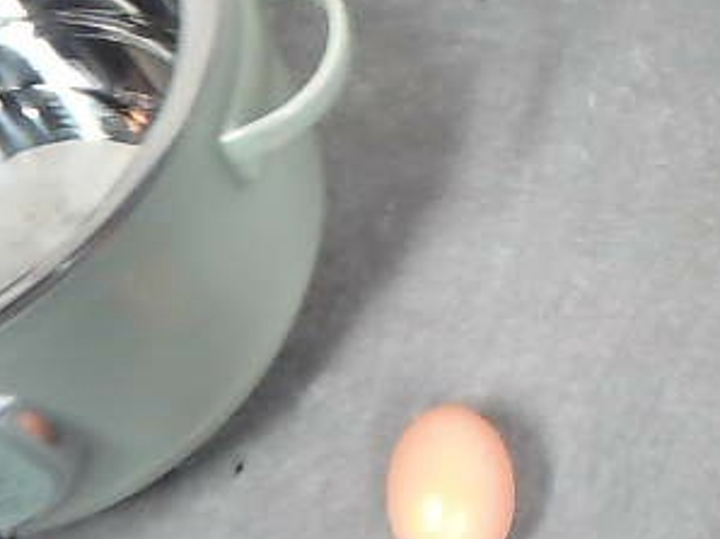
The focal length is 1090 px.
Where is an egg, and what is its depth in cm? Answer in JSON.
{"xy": [450, 489], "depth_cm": 35.0}
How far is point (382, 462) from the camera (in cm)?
39.8
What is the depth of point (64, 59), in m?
0.42
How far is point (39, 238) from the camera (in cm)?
43.5
